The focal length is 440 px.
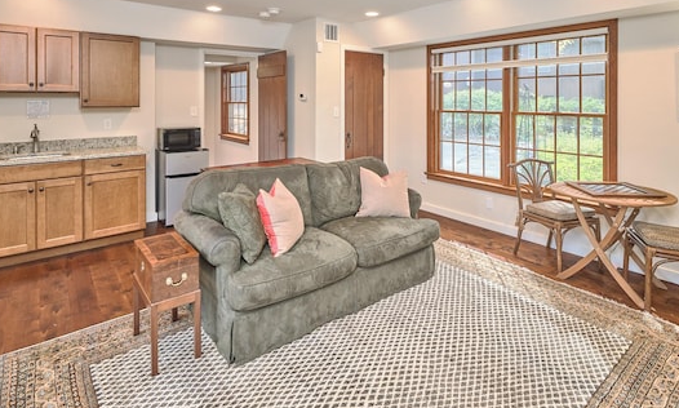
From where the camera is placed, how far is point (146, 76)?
16.3 ft

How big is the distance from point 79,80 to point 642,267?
534 centimetres

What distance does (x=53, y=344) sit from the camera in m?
2.58

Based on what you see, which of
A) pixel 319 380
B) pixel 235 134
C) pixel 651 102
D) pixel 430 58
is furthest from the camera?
pixel 235 134

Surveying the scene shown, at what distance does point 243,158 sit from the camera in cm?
750

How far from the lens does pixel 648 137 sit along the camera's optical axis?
3673mm

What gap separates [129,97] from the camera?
459 centimetres

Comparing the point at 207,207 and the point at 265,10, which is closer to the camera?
the point at 207,207

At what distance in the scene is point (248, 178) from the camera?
3095 millimetres

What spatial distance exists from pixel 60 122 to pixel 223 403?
3.77 m

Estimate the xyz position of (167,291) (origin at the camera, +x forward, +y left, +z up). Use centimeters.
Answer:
(229, 89, -45)

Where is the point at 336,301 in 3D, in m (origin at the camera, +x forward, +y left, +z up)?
(2.82, 0.02, -0.61)

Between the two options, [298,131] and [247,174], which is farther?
[298,131]

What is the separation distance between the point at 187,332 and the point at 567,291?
2721 millimetres

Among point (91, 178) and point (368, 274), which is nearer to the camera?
point (368, 274)

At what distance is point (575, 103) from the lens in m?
4.21

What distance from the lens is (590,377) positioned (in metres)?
2.29

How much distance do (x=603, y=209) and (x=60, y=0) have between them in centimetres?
522

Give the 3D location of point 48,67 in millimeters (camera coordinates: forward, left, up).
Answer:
(4090, 2732, 1280)

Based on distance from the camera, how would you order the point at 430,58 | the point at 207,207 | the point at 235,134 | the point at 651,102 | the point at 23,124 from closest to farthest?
1. the point at 207,207
2. the point at 651,102
3. the point at 23,124
4. the point at 430,58
5. the point at 235,134

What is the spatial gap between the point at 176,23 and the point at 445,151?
140 inches

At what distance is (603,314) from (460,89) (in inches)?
126

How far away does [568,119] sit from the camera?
4289 mm
